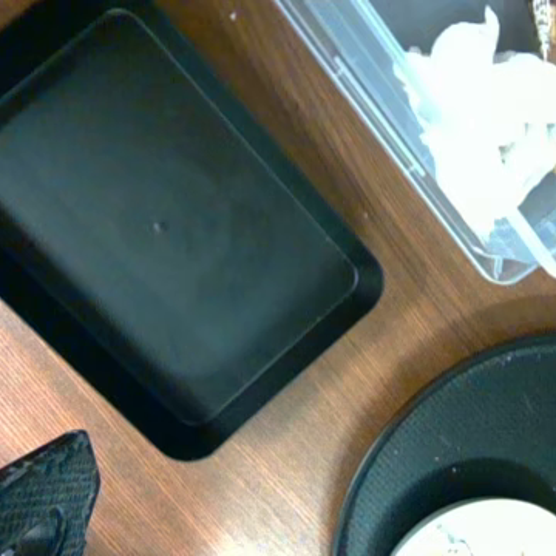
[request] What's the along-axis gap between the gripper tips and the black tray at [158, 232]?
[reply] 10.0 inches
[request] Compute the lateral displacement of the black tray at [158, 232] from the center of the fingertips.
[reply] left by 5.1 inches
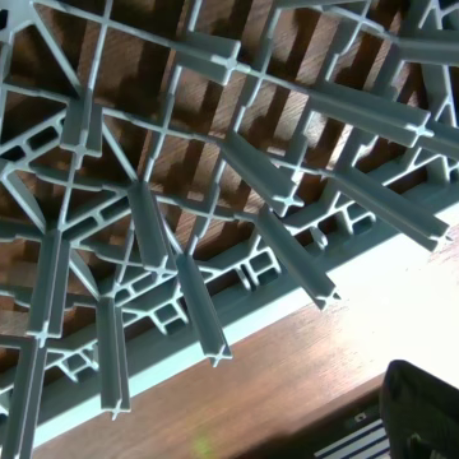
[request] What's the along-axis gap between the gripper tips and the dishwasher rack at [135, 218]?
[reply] 4.0 inches
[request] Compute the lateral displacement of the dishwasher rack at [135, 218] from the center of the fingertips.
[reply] left by 0.9 inches
